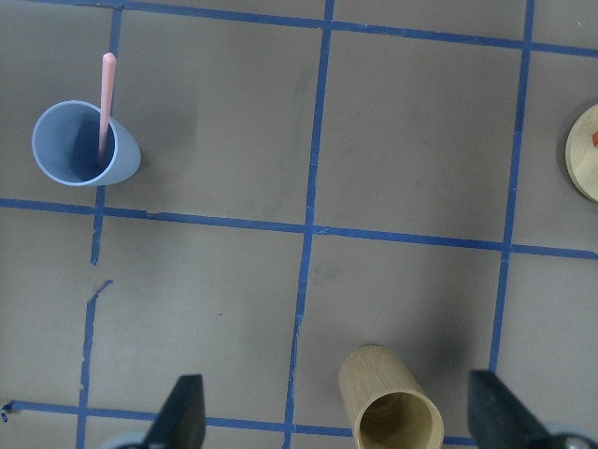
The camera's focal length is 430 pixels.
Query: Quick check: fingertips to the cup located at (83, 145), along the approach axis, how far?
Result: 33.3 centimetres
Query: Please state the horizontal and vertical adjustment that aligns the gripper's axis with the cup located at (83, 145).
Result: Left by 25.5 centimetres; up by 11.6 centimetres
